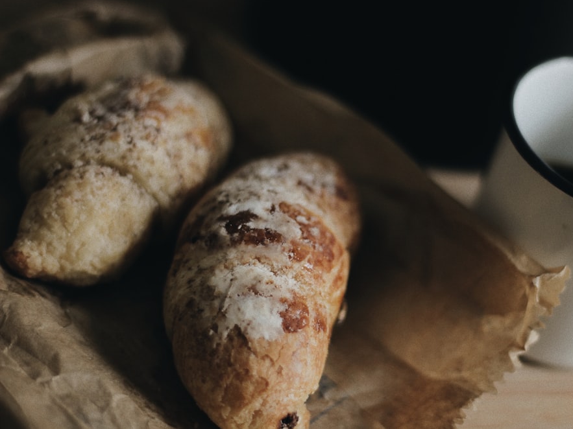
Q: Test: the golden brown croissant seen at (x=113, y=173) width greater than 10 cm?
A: nope
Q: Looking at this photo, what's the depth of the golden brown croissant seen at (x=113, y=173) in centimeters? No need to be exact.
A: 42
